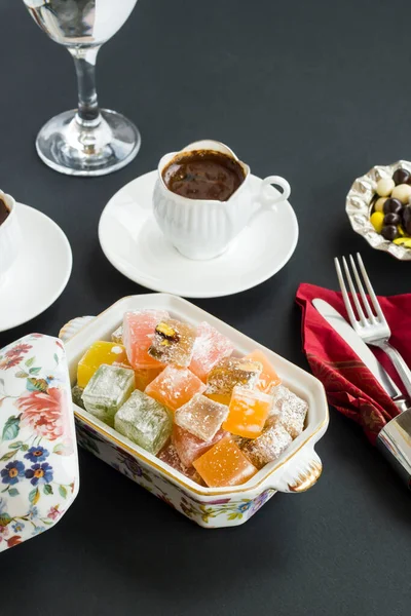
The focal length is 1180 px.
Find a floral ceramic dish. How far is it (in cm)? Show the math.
Position in the image: (157, 470)
Edge pixels: (61, 335), (301, 491)
Size in pixels = sqrt((301 - 61)^2 + (491 - 335)^2) = 286 px
Real size ≈ 14.3 cm
Depth = focal length * real size / size in pixels = 1180 * 14.3 / 286 = 59.0 cm
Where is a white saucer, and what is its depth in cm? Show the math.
Position in the image: (181, 272)
Edge pixels: (99, 235), (288, 258)
Size in pixels = sqrt((288 - 99)^2 + (258 - 235)^2) = 190 px
Real size ≈ 11.9 cm
Depth = focal length * real size / size in pixels = 1180 * 11.9 / 190 = 73.9 cm
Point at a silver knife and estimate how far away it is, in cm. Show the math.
Position in the image: (357, 346)
Edge pixels: (315, 298), (401, 396)
Size in pixels = sqrt((401 - 315)^2 + (396 - 298)^2) = 130 px
Real size ≈ 7.5 cm
Depth = focal length * real size / size in pixels = 1180 * 7.5 / 130 = 68.1 cm
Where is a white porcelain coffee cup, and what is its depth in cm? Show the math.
Position in the image: (211, 215)
Edge pixels: (159, 225), (289, 185)
Size in pixels = sqrt((289 - 159)^2 + (225 - 185)^2) = 136 px
Real size ≈ 8.2 cm
Depth = focal length * real size / size in pixels = 1180 * 8.2 / 136 = 71.1 cm
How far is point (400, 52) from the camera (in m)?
0.950
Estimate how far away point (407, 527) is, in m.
0.612
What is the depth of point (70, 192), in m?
0.791
